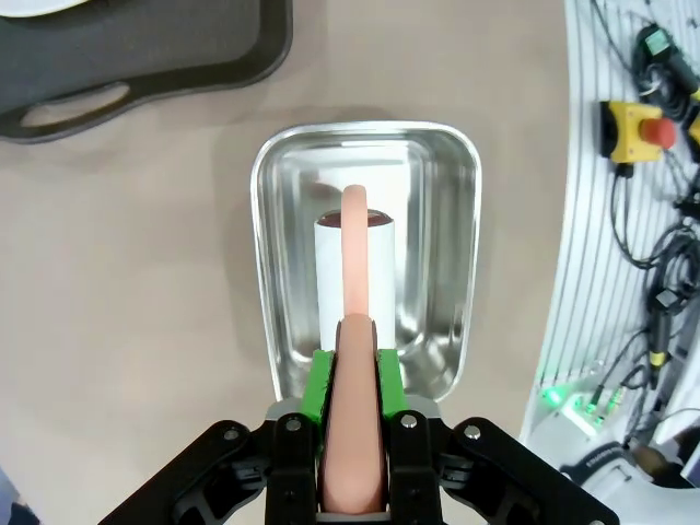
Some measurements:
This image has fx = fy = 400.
The actual distance between the point at (x=570, y=244) and the point at (x=522, y=362) is close to 9.1 in.
The point at (x=136, y=462) and the point at (x=410, y=354) sit about 10.7 in from each other.
The camera sees the point at (x=345, y=168) at a depth of 10.0 in.
For the point at (x=95, y=22) versus the point at (x=410, y=354), the deeper object is the point at (x=410, y=354).
The point at (x=522, y=362) is at a depth of 13.6 in.
Between the point at (x=225, y=463) and the point at (x=570, y=244), the object deeper in the scene is the point at (x=570, y=244).
The point at (x=136, y=462) lies at roughly 11.9 in from the camera.
